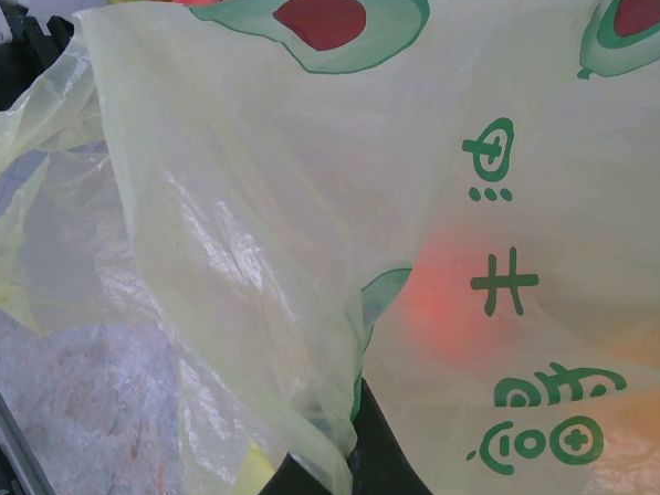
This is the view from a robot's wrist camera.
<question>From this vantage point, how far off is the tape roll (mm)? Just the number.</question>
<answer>no tape roll in view</answer>
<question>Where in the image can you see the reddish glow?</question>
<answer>447,297</answer>
